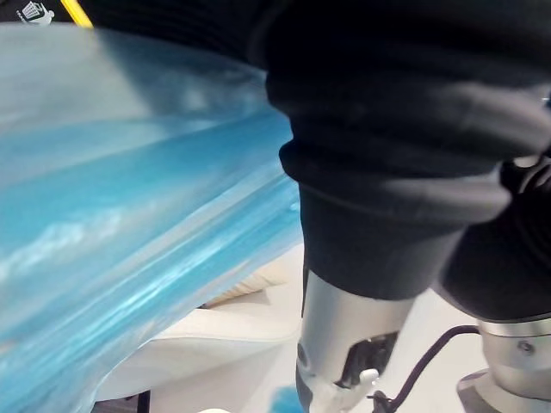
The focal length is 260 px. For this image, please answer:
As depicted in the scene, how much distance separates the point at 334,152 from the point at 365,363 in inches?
3.46

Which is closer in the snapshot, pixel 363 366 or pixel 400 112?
pixel 400 112

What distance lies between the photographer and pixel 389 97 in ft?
0.211

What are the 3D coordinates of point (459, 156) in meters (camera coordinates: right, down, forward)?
(0.049, -0.016, 0.072)

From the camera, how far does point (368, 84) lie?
0.065 metres

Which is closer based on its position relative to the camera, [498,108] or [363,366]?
[498,108]

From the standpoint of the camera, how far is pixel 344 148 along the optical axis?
68 millimetres

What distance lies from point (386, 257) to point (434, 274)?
0.028 metres

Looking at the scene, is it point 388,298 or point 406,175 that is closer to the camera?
point 406,175

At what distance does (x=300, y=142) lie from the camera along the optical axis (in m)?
0.077

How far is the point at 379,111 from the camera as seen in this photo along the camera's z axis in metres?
0.066

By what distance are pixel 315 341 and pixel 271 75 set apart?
10.2 centimetres

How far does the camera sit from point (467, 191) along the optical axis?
0.253 ft

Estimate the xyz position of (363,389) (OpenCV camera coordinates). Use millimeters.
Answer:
(35, 76, 113)

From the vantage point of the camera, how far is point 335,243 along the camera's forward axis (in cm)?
8.4

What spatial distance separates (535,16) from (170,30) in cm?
10.5

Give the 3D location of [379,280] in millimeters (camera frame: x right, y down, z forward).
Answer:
(33, 23, 88)

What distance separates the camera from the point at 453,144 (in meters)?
0.070

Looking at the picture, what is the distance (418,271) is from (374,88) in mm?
62

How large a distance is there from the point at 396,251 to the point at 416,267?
0.013 metres

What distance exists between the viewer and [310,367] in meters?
0.115
